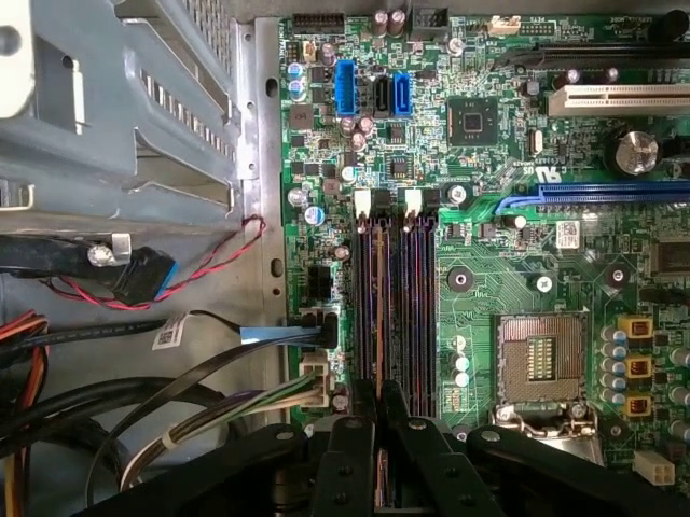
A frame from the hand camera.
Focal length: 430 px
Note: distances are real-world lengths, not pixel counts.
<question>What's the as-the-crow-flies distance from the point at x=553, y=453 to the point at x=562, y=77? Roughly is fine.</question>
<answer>16 cm</answer>
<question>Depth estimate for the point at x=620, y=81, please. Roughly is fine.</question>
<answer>19 cm</answer>
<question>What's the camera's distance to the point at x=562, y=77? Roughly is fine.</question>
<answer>19 cm</answer>
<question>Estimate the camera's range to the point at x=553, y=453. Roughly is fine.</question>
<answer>10 cm</answer>
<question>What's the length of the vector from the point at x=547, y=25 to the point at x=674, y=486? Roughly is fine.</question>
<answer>23 cm</answer>
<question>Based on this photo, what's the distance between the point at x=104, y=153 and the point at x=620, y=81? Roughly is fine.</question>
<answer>21 cm</answer>
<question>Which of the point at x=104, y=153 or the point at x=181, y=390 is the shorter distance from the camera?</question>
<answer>the point at x=104, y=153</answer>
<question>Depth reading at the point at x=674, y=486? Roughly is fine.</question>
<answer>21 cm</answer>
